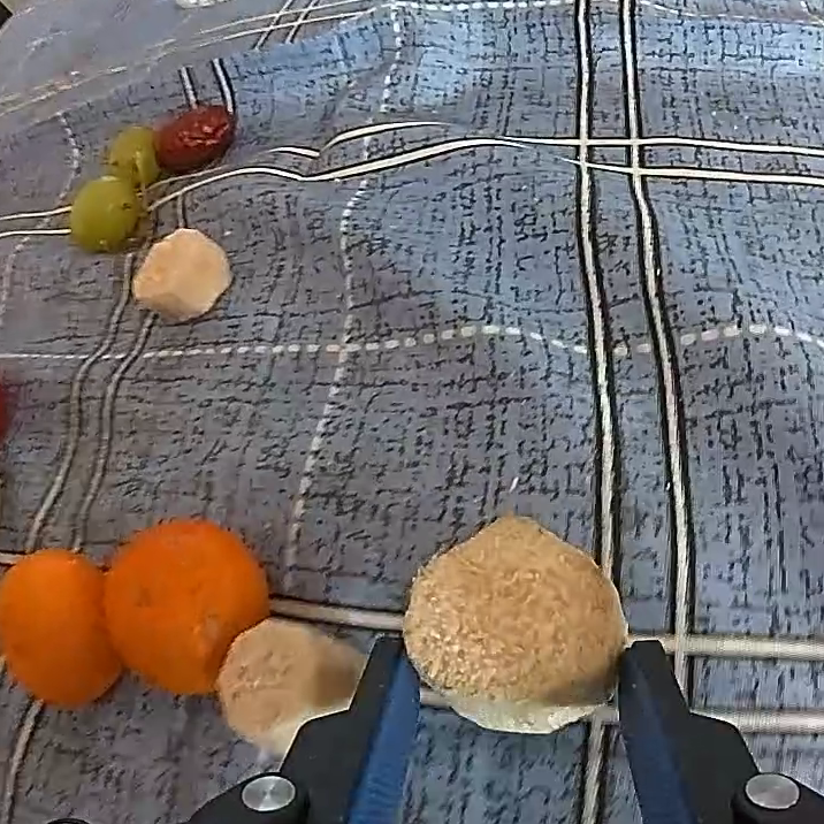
Prompt: Turn this photo 90° to the right: does the orange @ (184,586) end up below or above the round beige chunk @ (517,627)?
Response: Above

Prompt: In a left-right mirrored copy of the photo, which side of the orange @ (184,586) is the round beige chunk @ (517,627) on, right or left?
Response: Left

